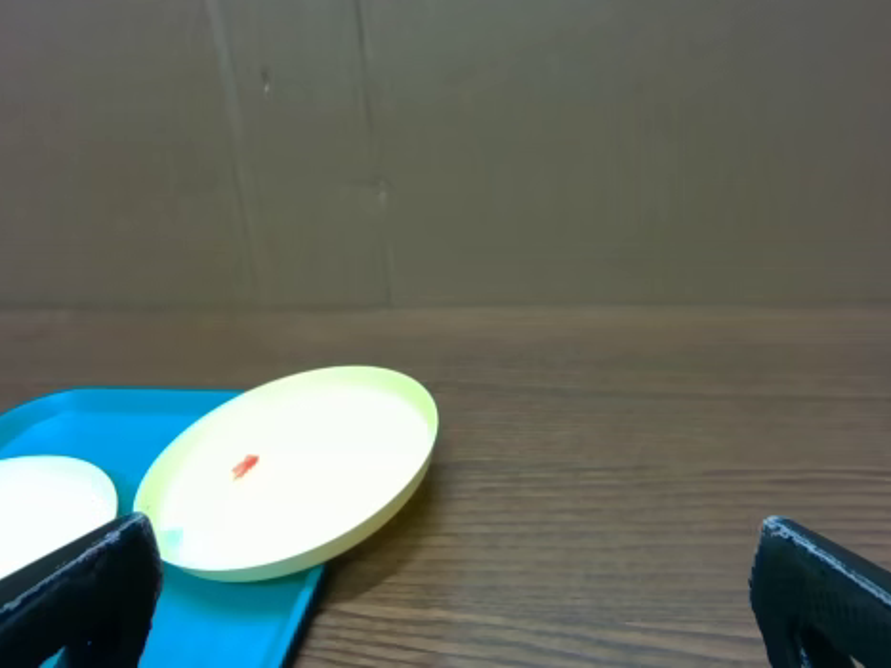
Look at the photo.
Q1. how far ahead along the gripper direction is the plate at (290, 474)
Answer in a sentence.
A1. The approach-axis offset between the TCP and the plate at (290, 474) is 24.5 cm.

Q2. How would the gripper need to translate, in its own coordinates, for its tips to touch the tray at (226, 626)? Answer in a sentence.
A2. In the tool frame, the tray is offset from the fingertips by 11.1 cm left, 18.9 cm down and 13.9 cm forward.

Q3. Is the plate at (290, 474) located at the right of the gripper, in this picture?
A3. No.

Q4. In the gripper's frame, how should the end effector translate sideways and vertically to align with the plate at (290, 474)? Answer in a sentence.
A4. The in-plane displacement from the gripper axis to the plate at (290, 474) amounts to 10.4 cm left and 18.0 cm down.

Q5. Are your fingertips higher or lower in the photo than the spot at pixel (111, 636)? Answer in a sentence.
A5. In the photo, the fingertips appear higher than the spot at pixel (111, 636).

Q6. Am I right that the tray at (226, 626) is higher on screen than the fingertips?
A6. No.

